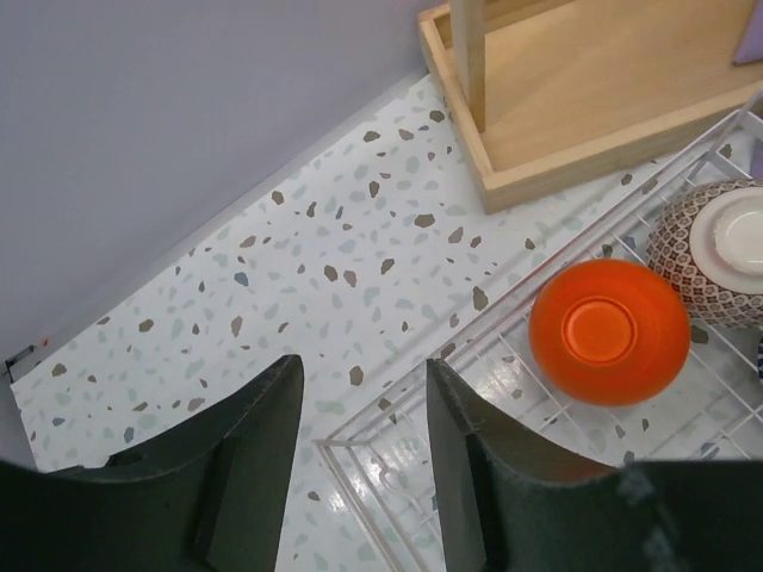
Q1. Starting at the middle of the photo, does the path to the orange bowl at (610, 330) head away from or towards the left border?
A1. Away from.

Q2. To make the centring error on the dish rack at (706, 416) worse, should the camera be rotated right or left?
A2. Left.

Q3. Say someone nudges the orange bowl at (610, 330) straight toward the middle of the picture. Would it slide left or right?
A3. Left.

